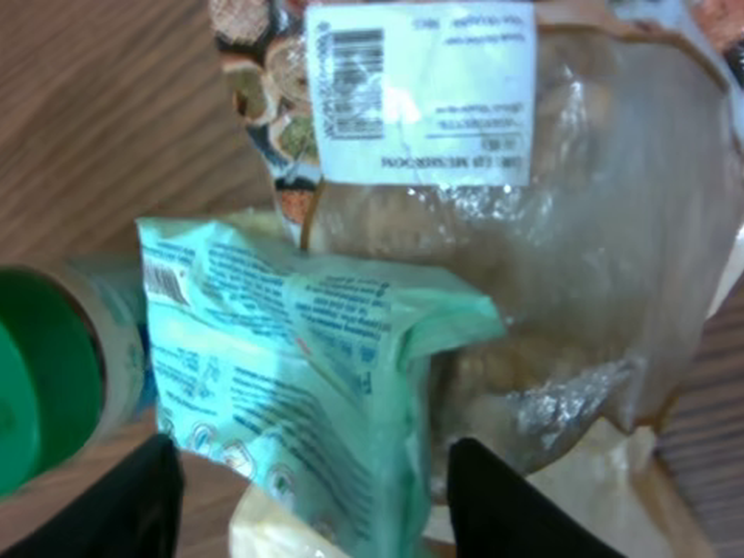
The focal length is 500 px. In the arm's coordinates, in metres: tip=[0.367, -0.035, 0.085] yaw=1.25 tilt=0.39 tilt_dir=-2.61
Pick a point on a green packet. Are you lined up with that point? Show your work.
Green packet: pixel (295, 335)
Where the gripper would land: (345, 429)
Offset right in the picture ≈ -0.015 m
Offset up in the picture ≈ 0.016 m
Picture right, in the arm's axes = (cos(yaw), sin(yaw)) = (cos(1.25), sin(1.25)) = (0.315, 0.949)
Picture up, in the arm's axes = (-sin(yaw), cos(yaw)) = (-0.949, 0.315)
Move = offset right × picture right + offset up × picture up = -0.015 × (0.315, 0.949) + 0.016 × (-0.949, 0.315) = (-0.020, -0.009) m
Target = tip + move = (0.367, -0.035) + (-0.020, -0.009) = (0.347, -0.044) m
Distance to move = √((-0.020)² + (-0.009)²) = 0.022 m
Lined up (within 0.02 m)? 0.022 ≥ 0.02, so no
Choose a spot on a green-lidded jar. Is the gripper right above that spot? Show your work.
Green-lidded jar: pixel (10, 371)
Where the gripper would land: (345, 429)
Offset right in the picture ≈ -0.090 m
Offset up in the picture ≈ 0.003 m
Picture right, in the arm's axes = (cos(yaw), sin(yaw)) = (cos(1.25), sin(1.25)) = (0.315, 0.949)
Picture up, in the arm's axes = (-sin(yaw), cos(yaw)) = (-0.949, 0.315)
Move = offset right × picture right + offset up × picture up = -0.090 × (0.315, 0.949) + 0.003 × (-0.949, 0.315) = (-0.031, -0.084) m
Target = tip + move = (0.367, -0.035) + (-0.031, -0.084) = (0.336, -0.119) m
Distance to move = √((-0.031)² + (-0.084)²) = 0.090 m
Lined up (within 0.02 m)? 0.090 ≥ 0.02, so no
